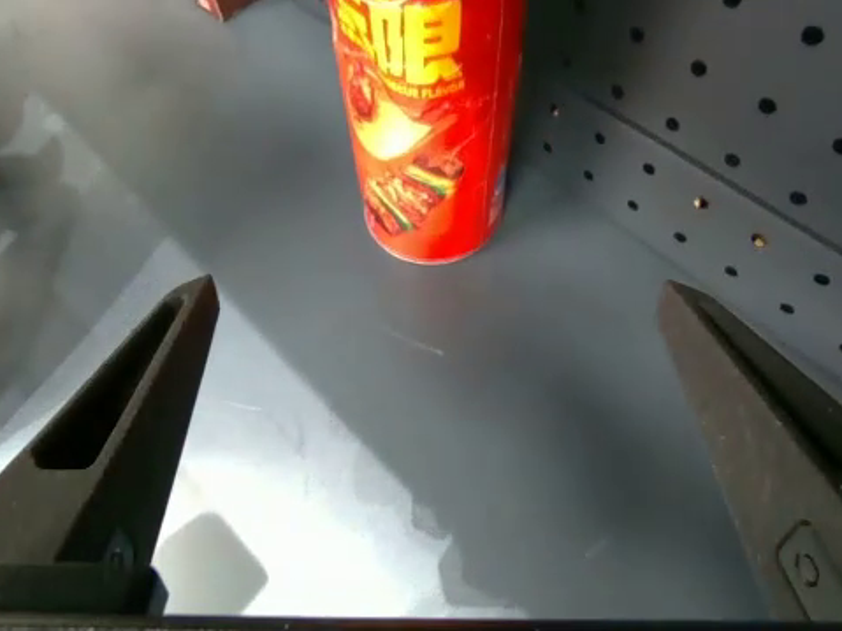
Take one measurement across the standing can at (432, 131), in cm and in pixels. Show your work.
Real size ≈ 6.1 cm
Edge pixels: (350, 131), (512, 131)
Size in the image = 512 - 350 = 162 px
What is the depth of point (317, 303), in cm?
27.5
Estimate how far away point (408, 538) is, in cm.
23.0
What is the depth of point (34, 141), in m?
0.34
